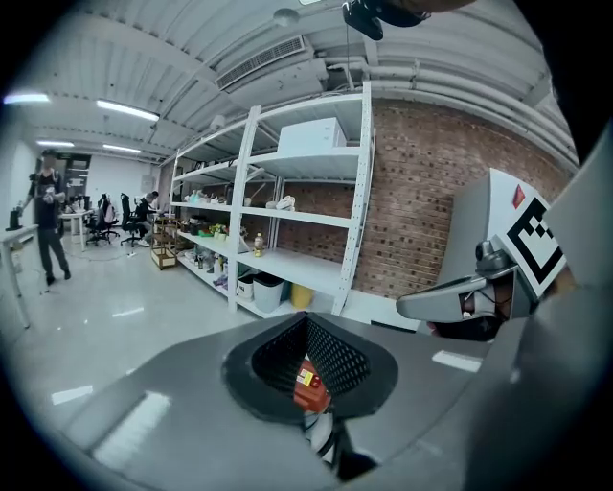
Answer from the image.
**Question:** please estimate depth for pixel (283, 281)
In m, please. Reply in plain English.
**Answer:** Roughly 1.21 m.

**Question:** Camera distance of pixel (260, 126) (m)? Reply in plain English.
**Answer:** Maybe 1.10 m.

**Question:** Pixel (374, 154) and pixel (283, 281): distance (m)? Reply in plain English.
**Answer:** The distance is about 1.49 m.

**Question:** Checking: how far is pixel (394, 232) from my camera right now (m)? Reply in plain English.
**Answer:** It's about 1.22 m away.

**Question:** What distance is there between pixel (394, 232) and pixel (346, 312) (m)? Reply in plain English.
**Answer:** It comes to 0.85 m.

